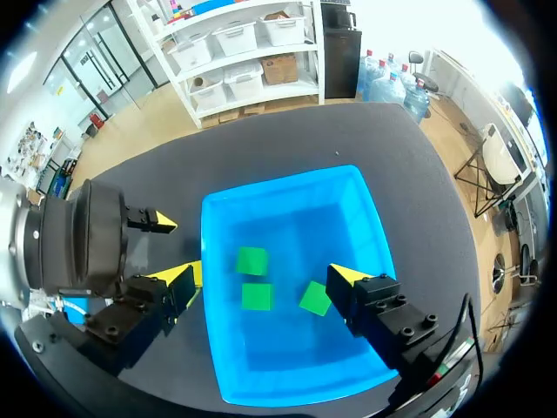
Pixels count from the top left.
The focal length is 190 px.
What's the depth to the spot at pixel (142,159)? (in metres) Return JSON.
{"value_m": 0.37}

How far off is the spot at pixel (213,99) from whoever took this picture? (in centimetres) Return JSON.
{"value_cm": 127}

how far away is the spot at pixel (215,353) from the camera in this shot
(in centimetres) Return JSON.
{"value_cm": 12}

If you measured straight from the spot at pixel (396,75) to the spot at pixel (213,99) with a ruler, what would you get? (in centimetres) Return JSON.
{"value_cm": 138}

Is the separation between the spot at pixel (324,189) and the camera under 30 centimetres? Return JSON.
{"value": true}

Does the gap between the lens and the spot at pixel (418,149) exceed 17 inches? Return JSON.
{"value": false}

